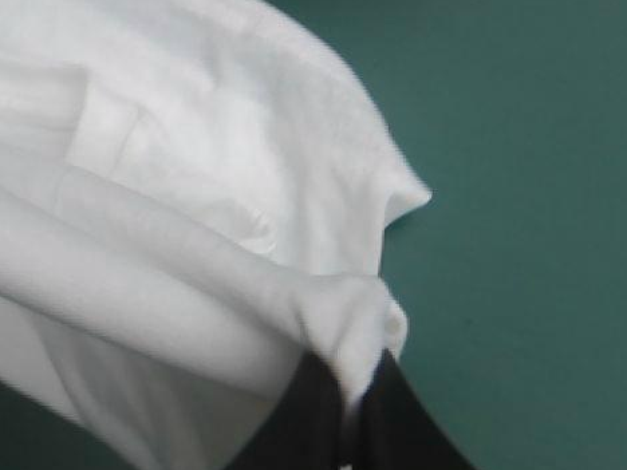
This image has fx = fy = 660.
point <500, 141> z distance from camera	10.8 in
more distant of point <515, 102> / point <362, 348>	point <515, 102>
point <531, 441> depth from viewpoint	10.2 in
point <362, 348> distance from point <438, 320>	6.2 in
